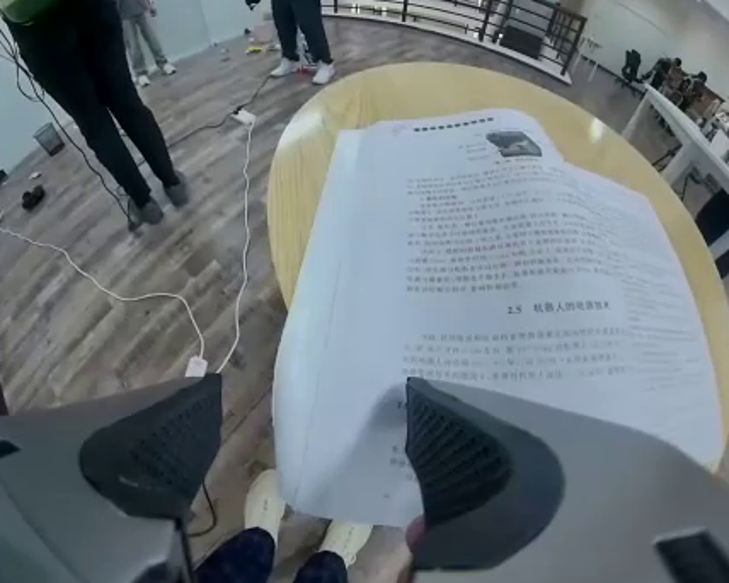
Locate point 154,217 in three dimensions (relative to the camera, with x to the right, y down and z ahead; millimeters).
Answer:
(-978, -331, 923)

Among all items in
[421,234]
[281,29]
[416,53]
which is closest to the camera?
[421,234]

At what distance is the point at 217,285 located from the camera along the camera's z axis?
86.7 cm

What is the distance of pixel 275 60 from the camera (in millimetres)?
1896

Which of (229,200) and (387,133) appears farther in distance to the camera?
(229,200)

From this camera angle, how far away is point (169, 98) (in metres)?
1.498

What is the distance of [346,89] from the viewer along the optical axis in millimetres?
247

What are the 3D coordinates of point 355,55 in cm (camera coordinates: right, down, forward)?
(2.2, -238.3, 202.0)

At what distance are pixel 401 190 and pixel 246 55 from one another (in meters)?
3.388

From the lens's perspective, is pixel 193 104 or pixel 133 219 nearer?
pixel 133 219

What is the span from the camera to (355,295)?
14.7 centimetres

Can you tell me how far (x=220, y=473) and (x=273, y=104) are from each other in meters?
2.064

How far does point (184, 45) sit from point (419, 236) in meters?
4.221

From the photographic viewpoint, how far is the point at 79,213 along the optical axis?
2.951ft

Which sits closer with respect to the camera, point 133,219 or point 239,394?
point 239,394

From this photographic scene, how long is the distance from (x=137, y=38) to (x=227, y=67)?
117.6 centimetres

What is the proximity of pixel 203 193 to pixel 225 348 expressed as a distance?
2.615 ft

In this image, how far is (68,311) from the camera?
0.697 metres

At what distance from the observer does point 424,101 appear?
0.834ft

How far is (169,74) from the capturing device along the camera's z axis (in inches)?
70.34

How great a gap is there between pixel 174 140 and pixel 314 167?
5.912 feet

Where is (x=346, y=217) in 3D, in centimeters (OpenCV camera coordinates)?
(-1.1, -5.0, 16.9)

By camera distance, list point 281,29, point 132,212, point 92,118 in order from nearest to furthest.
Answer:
point 92,118
point 132,212
point 281,29
